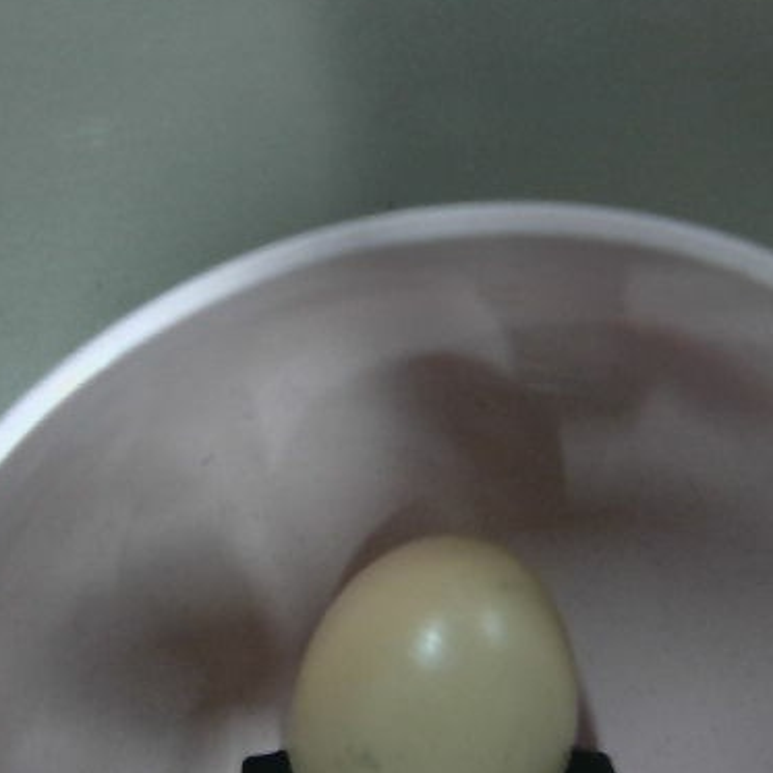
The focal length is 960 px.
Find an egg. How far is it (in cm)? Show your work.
Location: (432, 724)
Edge pixels: (300, 673), (563, 767)
Size in pixels = √((563 − 300)² + (767 − 673)²) = 279 px
True size ≈ 4.1 cm
Depth = focal length × true size ÷ size in pixels = 960 × 4.1 ÷ 279 = 14.1 cm
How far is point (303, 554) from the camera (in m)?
0.164
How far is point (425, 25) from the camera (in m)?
0.162
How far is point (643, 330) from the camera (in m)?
0.120
